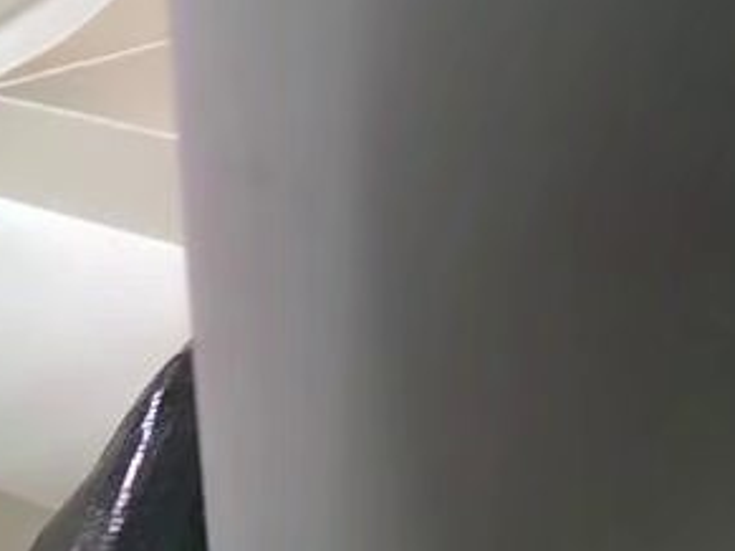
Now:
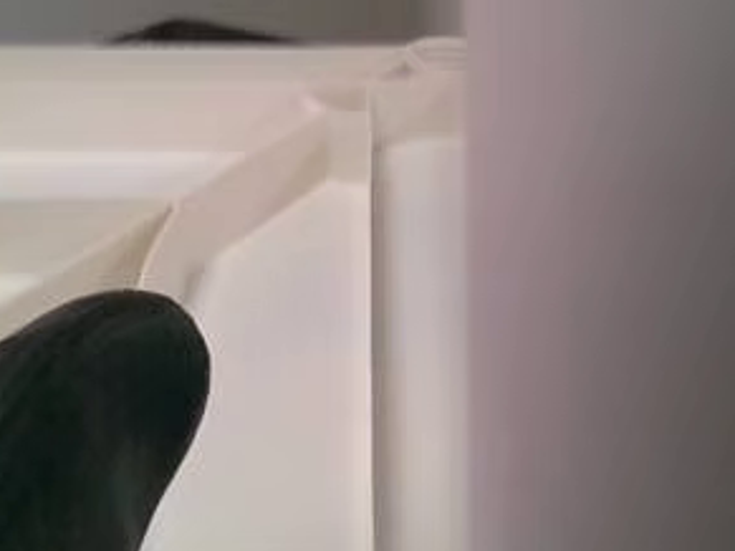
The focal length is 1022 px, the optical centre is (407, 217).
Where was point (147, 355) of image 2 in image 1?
on the gripper
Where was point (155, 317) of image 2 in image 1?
on the gripper
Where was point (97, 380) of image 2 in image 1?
on the gripper
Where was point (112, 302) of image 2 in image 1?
on the gripper
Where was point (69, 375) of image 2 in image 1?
on the gripper
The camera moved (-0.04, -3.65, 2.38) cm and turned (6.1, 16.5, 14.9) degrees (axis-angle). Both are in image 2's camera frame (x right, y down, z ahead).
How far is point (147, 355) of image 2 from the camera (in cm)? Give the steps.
Same point in image 1: it moves with the camera, so can't triangulate
Depth by eye ≈ 8.7 cm
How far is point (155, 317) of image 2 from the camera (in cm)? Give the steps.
Same point in image 1: it moves with the camera, so can't triangulate
Depth by eye ≈ 9.3 cm
